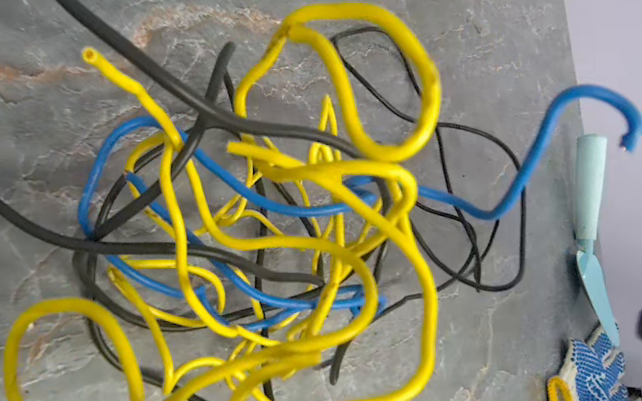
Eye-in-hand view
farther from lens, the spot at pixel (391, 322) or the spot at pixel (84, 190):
The spot at pixel (391, 322)
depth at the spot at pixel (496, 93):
478 mm
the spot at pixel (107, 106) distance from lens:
184 mm
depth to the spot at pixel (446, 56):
415 mm
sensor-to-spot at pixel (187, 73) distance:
217 mm
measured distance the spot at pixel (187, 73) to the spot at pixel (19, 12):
73 mm
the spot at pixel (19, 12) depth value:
162 mm
